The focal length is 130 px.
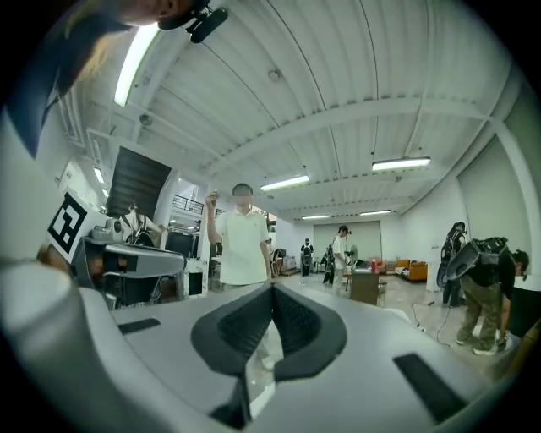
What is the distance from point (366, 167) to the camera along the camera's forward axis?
248.9 centimetres

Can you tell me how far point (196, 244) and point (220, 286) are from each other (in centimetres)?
131.3

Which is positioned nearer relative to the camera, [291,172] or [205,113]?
[205,113]

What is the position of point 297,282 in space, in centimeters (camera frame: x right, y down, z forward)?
(94.6, 227.1, 433.6)

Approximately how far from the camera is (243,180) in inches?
140.89

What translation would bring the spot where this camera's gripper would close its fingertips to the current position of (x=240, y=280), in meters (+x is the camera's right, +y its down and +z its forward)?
(-0.242, 0.427, 0.835)

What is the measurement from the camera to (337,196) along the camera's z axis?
4.17 meters

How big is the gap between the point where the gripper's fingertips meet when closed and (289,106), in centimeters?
211.5

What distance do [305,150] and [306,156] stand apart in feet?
0.60

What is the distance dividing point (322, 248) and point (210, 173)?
529.8cm

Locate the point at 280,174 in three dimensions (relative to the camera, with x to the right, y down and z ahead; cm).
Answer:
(21.5, -117.0, 320.8)

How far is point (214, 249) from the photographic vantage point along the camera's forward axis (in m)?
3.48

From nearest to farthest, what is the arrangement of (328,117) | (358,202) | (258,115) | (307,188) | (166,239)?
1. (328,117)
2. (258,115)
3. (166,239)
4. (307,188)
5. (358,202)

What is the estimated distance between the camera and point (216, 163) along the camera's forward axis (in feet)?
8.78

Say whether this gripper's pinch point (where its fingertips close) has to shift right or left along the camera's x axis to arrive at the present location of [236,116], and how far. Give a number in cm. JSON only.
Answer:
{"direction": "left", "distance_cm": 53.8}

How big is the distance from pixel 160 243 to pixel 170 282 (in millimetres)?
858

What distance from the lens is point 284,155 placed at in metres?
2.48

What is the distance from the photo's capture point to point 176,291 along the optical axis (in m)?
2.12

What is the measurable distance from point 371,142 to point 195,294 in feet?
14.46

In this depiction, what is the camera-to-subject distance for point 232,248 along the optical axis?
100.6cm

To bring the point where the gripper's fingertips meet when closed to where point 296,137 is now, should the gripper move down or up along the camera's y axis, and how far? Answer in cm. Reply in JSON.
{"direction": "up", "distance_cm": 149.7}

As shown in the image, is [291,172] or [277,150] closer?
[277,150]

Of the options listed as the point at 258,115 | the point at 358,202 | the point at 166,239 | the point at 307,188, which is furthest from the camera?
the point at 358,202

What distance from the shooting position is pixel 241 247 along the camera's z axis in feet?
3.32

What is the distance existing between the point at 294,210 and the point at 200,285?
4.73 metres

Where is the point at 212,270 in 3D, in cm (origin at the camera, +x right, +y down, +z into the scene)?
(-171.8, 146.4, 336.9)

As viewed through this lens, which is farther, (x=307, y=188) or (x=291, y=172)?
(x=307, y=188)
